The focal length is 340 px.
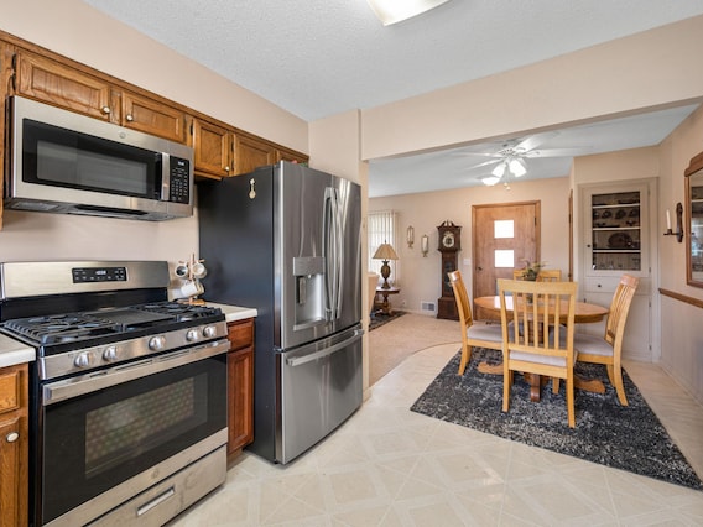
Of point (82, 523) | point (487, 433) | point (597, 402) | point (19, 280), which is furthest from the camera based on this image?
point (597, 402)

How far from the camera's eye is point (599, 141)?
3.54m

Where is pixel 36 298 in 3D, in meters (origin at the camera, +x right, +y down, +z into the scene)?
(-1.47, 0.16, 1.50)

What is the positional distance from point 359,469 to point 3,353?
1.71 metres

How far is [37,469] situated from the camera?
3.63 ft

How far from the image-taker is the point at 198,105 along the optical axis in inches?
82.3

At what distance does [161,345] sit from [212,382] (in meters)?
0.36

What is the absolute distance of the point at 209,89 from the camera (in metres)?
2.16

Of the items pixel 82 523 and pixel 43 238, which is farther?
pixel 43 238

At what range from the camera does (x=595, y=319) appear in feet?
9.43

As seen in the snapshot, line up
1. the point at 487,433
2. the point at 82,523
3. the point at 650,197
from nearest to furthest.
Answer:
the point at 82,523 → the point at 487,433 → the point at 650,197

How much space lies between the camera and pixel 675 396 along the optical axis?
9.60ft

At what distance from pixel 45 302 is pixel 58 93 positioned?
3.18 feet

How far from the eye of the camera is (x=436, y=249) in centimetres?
647

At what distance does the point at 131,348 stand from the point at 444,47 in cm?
223

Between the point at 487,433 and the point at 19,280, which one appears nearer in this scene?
the point at 19,280

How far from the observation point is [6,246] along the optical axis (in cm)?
149

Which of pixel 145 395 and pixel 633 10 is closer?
pixel 145 395

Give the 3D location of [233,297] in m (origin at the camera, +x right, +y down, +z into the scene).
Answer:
(-0.75, 0.21, 2.09)

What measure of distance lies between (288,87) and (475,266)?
4715mm

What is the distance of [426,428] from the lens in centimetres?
239

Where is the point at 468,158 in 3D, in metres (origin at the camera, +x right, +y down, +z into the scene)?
(1.42, -1.28, 4.21)

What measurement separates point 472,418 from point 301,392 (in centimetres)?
134
